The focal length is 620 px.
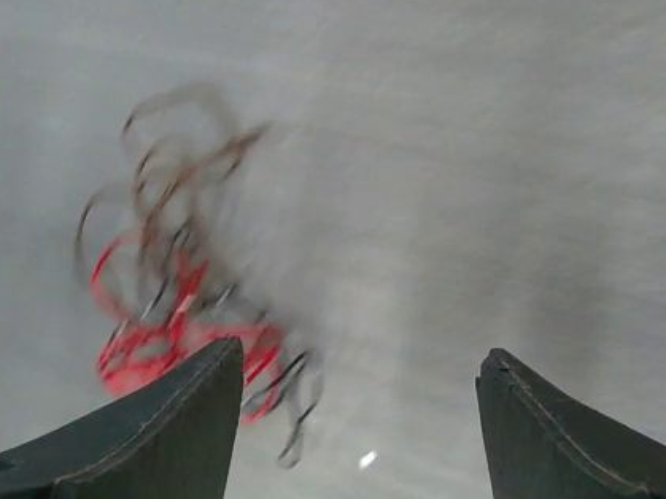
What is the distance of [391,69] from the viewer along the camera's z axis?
0.24 m

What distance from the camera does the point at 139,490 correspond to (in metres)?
0.08

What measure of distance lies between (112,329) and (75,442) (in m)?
0.23

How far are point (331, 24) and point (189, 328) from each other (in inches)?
5.58

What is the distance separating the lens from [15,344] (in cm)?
33.4

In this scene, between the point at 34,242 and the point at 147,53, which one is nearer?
the point at 147,53

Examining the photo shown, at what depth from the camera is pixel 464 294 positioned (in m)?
0.22

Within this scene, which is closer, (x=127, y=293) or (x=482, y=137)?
(x=482, y=137)

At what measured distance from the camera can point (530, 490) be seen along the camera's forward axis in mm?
97

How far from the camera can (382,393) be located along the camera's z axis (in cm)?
23.6

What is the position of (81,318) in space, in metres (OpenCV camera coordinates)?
(-0.123, 0.034, 0.311)

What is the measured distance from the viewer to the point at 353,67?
0.799 ft

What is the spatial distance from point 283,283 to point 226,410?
12.6 centimetres

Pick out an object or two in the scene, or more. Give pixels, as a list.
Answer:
- cables (178, 323)

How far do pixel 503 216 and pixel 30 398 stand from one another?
0.855 feet

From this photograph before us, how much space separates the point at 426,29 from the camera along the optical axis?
0.23 metres

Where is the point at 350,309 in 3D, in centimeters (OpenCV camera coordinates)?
(0.7, 2.3, 24.3)

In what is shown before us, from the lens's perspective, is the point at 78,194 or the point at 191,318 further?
the point at 78,194
